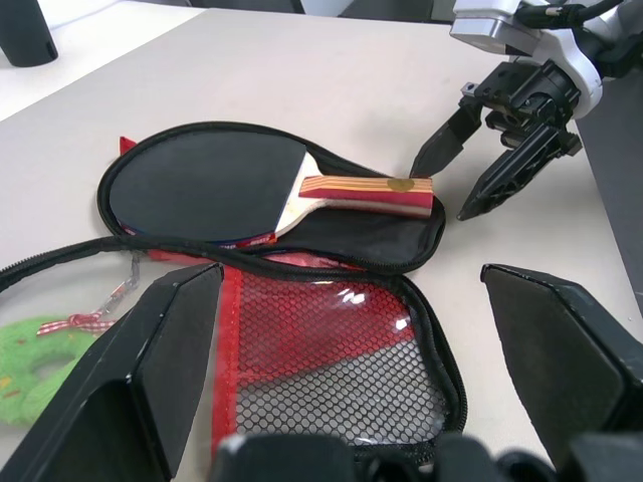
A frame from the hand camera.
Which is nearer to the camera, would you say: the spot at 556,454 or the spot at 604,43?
spot at 556,454
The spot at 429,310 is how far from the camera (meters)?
0.223
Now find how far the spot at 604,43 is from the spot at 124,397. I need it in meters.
0.303
